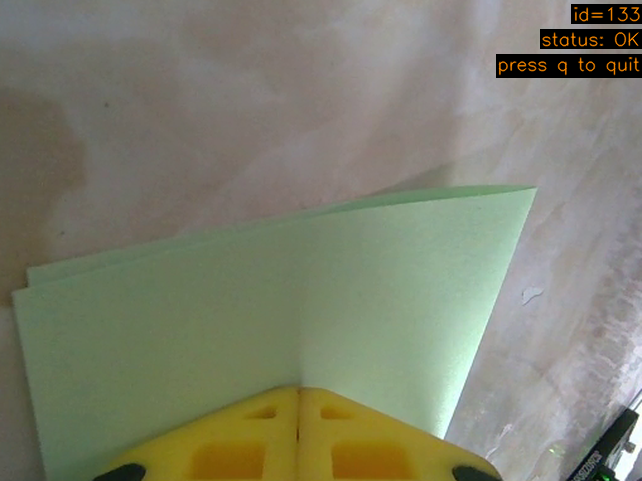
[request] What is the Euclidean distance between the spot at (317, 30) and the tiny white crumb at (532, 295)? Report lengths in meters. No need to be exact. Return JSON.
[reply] {"value_m": 0.13}
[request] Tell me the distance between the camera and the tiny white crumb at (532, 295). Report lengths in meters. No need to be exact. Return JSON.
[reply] {"value_m": 0.16}
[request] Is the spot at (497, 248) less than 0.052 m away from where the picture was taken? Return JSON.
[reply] {"value": false}
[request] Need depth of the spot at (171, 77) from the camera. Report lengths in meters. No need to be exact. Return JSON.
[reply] {"value_m": 0.05}
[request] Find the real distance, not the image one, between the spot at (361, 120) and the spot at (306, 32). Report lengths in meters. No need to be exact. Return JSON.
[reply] {"value_m": 0.02}
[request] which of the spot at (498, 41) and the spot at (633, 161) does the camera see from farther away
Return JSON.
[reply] {"value": "spot at (633, 161)"}
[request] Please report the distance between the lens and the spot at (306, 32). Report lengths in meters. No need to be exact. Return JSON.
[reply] {"value_m": 0.06}
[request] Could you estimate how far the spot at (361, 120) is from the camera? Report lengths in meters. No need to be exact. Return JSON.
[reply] {"value_m": 0.08}
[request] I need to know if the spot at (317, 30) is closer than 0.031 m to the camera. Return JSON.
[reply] {"value": false}
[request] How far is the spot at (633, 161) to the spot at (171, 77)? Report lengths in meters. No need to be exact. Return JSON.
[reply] {"value_m": 0.19}
